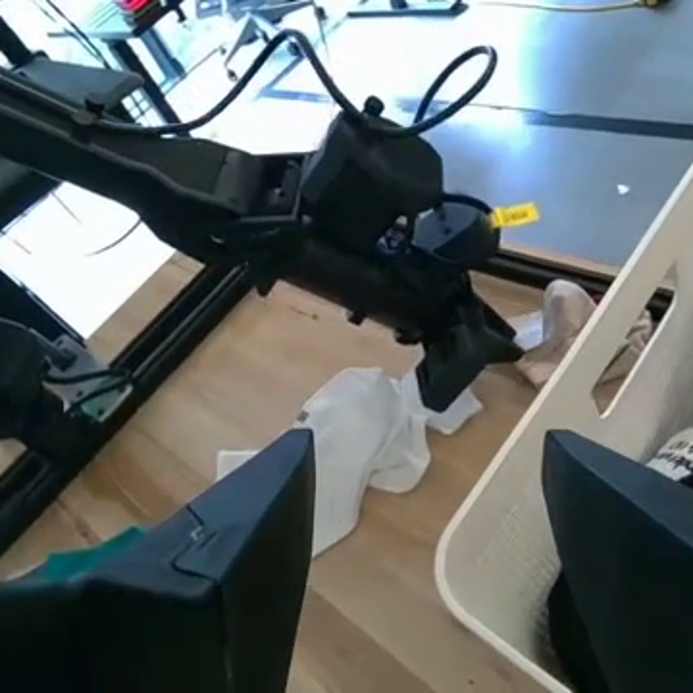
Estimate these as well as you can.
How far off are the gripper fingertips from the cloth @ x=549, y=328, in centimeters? 41.1 centimetres
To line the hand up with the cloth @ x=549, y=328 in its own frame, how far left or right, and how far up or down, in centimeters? 12.2 centimetres right, 10.7 centimetres down
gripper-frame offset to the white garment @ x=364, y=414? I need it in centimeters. 2.6 centimetres left, 16.8 centimetres down, 34.7 centimetres forward
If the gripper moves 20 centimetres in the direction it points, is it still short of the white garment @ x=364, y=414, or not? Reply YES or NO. YES
